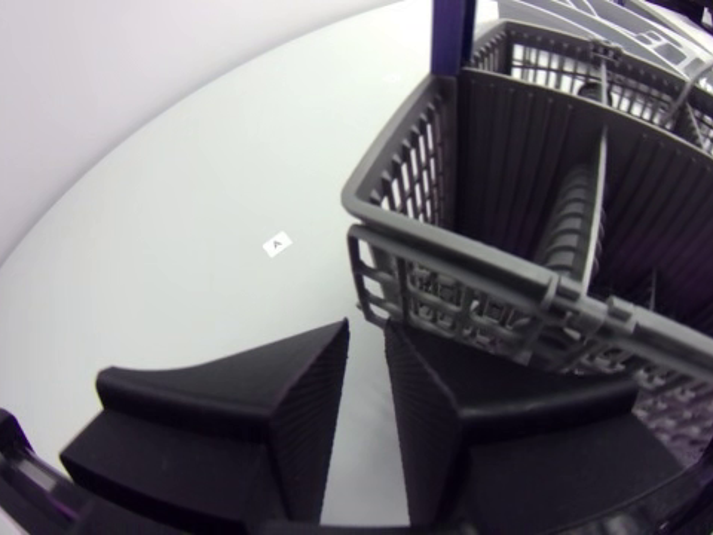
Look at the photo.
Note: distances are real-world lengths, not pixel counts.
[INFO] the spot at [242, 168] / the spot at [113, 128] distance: 31.2 cm
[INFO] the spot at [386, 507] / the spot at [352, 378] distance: 7.1 cm
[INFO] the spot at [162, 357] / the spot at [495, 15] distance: 64.8 cm
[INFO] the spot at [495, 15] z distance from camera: 41.8 cm
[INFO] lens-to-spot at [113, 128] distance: 38.4 cm
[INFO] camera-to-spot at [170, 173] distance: 30.9 cm
